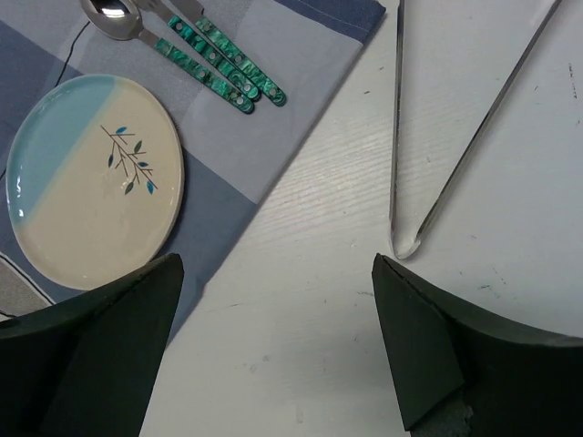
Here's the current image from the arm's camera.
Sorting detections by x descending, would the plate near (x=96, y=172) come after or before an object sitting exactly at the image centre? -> After.
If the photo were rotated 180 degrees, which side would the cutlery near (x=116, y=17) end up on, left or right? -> Right.
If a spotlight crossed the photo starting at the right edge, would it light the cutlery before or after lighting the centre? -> After.
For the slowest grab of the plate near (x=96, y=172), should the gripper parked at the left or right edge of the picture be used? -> Right.
